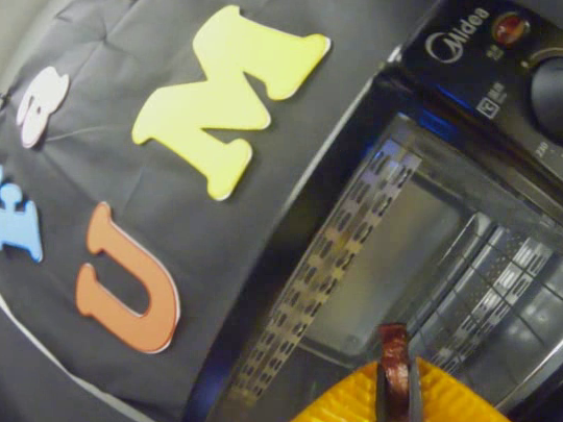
[INFO] the spot at pixel column 361, row 341 depth value: 336 millimetres.
[INFO] more distant: the spot at pixel column 128, row 273 or the spot at pixel column 235, row 317: The spot at pixel column 128, row 273.
[INFO] farther from lens, the spot at pixel column 246, row 190 or the spot at pixel column 320, row 411: The spot at pixel column 246, row 190.
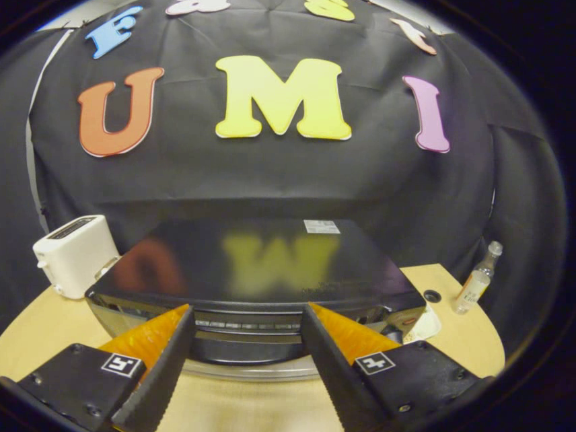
[INFO] the white toaster at pixel column 76, row 255 depth value: 282 millimetres.
[INFO] more distant: the spot at pixel column 424, row 184 or the toaster oven at pixel column 256, row 277: The spot at pixel column 424, row 184.
[INFO] farther from lens, the spot at pixel column 245, row 254 or the spot at pixel column 398, row 167: The spot at pixel column 398, row 167.
